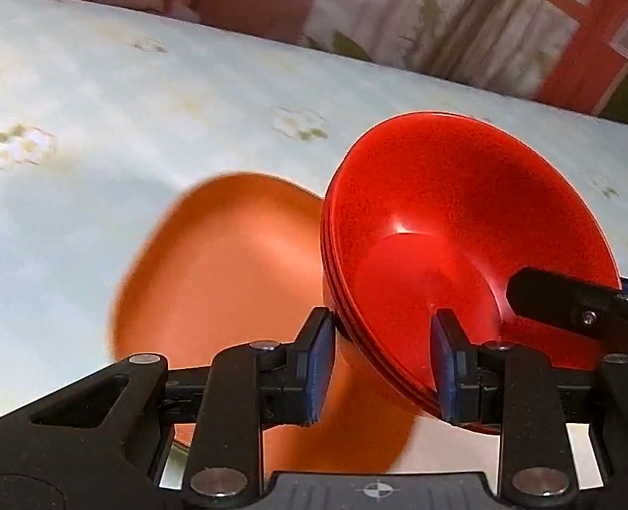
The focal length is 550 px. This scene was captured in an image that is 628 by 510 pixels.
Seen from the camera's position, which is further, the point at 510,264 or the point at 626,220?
the point at 626,220

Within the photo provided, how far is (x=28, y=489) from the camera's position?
0.06 meters

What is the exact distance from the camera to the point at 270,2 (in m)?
0.50

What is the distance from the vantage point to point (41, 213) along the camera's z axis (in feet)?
0.95

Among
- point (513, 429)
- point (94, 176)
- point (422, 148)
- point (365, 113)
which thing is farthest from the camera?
point (365, 113)

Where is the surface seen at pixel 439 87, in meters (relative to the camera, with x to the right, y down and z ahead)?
(0.122, -0.163, 0.502)

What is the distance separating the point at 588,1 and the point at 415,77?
0.725 feet

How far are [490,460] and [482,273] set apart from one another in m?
0.15

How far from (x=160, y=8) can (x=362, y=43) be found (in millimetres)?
216

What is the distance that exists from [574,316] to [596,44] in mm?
508

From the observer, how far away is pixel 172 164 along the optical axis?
1.120ft

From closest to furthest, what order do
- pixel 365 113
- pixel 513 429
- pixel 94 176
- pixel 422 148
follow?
1. pixel 513 429
2. pixel 422 148
3. pixel 94 176
4. pixel 365 113

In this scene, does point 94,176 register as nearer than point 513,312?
No

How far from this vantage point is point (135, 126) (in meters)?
0.35

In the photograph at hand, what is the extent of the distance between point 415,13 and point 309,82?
167mm

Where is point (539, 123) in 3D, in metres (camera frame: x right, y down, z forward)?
(0.237, -0.135, 0.524)

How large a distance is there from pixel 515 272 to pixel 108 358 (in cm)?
19.7

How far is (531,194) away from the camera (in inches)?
7.81

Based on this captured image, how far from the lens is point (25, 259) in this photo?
0.889ft

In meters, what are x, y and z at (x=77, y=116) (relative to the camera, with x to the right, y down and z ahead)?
(-0.161, -0.087, 0.334)

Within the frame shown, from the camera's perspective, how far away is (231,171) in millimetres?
355

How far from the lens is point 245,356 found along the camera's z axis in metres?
0.10

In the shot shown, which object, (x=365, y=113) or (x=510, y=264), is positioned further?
(x=365, y=113)
